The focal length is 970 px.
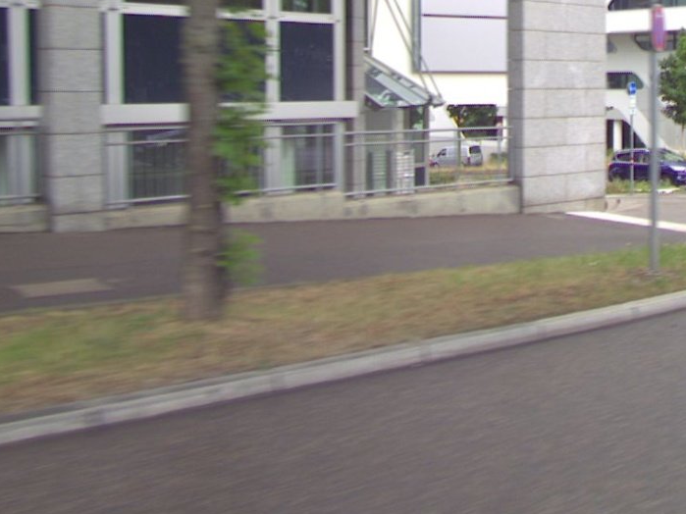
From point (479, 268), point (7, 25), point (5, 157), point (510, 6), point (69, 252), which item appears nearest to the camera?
point (479, 268)

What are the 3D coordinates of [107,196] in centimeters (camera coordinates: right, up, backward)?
(-275, 72, -1201)

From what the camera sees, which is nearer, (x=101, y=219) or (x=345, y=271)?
(x=345, y=271)

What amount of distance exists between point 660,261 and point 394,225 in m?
4.48

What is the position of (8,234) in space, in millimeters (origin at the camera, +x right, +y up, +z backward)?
(-3553, 268, -11124)

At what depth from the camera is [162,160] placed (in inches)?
762

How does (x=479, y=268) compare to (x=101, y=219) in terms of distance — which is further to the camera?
(x=101, y=219)

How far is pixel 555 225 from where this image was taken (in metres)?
13.9

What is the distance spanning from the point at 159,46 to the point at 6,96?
2162 millimetres

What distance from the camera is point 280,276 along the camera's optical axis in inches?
367

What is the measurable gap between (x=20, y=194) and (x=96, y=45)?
1815mm

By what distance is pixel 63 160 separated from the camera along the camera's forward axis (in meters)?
11.5

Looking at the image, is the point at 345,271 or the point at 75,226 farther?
the point at 75,226

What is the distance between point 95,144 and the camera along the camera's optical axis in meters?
11.6

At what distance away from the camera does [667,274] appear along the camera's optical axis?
8634 mm

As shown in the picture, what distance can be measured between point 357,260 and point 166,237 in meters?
2.28

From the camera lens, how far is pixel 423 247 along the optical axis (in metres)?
11.3

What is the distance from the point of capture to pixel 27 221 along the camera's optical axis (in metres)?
11.4

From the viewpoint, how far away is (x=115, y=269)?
9.38 meters

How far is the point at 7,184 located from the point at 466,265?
17.3ft

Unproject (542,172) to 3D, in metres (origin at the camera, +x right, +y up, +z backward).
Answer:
(3.32, 1.34, -15.92)

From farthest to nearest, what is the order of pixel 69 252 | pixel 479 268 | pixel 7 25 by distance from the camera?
pixel 7 25, pixel 69 252, pixel 479 268

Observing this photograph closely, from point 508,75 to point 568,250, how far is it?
582cm
